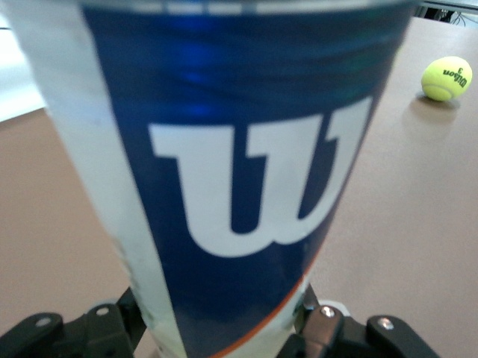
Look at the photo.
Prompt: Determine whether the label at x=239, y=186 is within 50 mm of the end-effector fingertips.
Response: no

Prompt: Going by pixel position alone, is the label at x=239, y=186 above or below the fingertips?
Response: above

